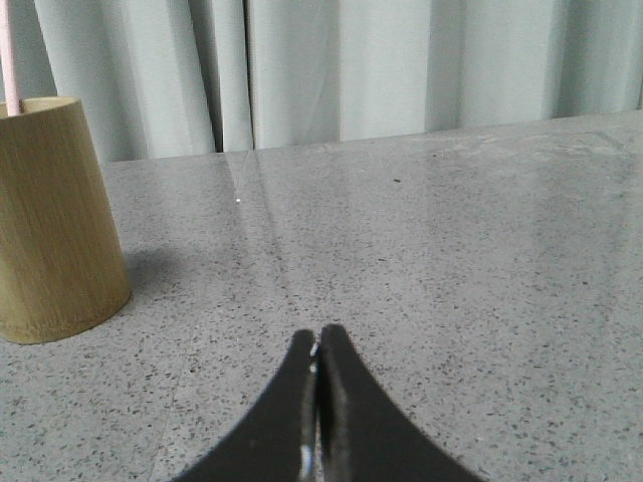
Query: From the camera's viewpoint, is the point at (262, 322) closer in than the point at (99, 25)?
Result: Yep
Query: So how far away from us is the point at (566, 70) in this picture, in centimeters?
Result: 67.2 centimetres
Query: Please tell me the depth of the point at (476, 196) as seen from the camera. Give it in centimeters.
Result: 44.4 centimetres
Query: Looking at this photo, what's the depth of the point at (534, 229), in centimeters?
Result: 37.1 centimetres
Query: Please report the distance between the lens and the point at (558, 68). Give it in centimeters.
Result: 65.6 centimetres
